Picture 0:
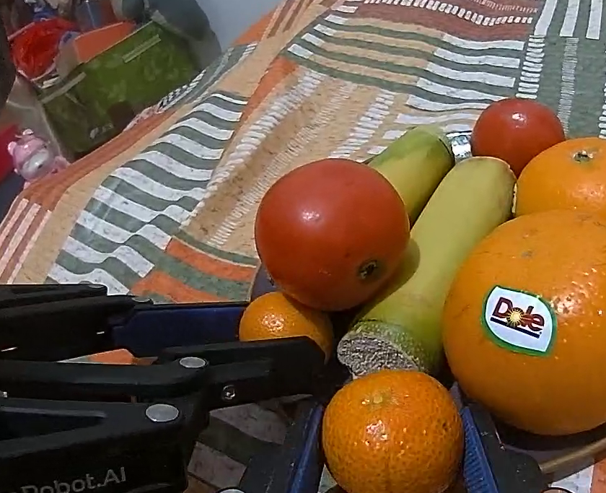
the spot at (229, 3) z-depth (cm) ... 140.0
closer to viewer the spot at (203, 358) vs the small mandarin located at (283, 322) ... spot at (203, 358)
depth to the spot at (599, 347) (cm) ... 8.1
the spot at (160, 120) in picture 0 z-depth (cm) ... 45.0
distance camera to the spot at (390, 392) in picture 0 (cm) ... 10.2
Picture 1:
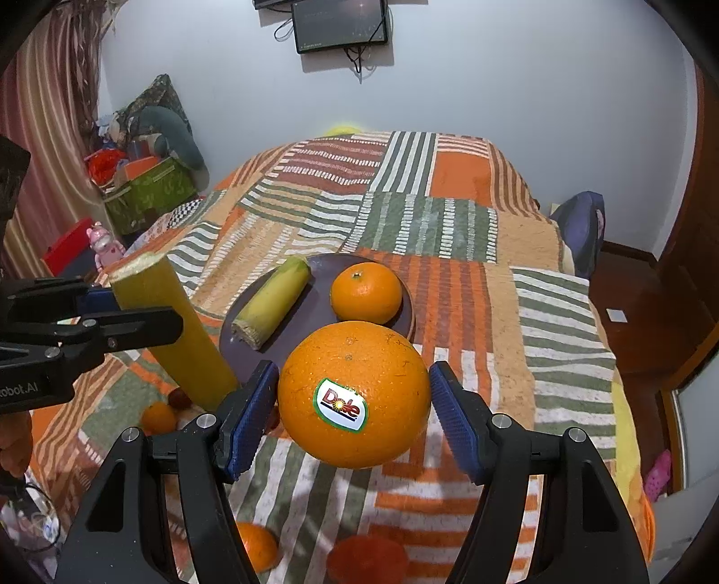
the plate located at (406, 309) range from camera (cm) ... 24.8
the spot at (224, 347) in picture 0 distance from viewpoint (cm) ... 12.2
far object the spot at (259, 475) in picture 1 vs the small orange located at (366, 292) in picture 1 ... small orange located at (366, 292) in picture 1
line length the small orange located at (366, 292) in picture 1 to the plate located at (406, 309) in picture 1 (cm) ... 4.3
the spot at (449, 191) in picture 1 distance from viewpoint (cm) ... 42.2
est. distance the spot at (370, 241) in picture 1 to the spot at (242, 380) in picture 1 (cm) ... 26.6
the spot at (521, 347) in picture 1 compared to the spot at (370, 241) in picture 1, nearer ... spot at (521, 347) in picture 1
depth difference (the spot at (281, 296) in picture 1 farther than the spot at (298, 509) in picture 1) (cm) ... 12.5
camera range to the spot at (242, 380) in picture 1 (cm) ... 22.3
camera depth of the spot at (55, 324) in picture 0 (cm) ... 13.5
